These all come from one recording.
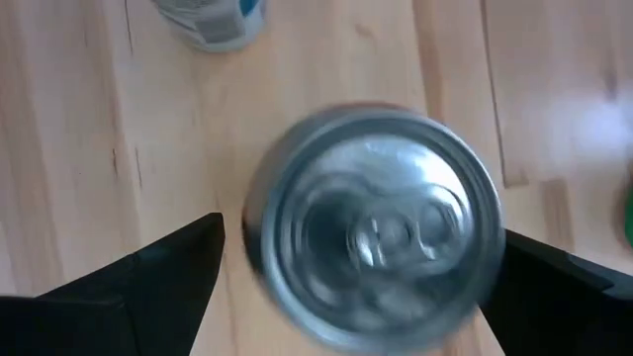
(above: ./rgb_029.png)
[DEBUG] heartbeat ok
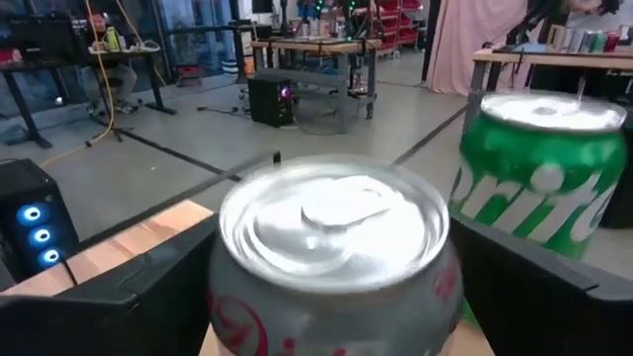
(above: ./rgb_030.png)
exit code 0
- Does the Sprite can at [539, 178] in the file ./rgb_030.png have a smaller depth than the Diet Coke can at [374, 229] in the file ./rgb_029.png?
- No.
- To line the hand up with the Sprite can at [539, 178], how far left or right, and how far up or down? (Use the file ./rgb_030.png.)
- Right by 3 inches, then up by 0 inches.
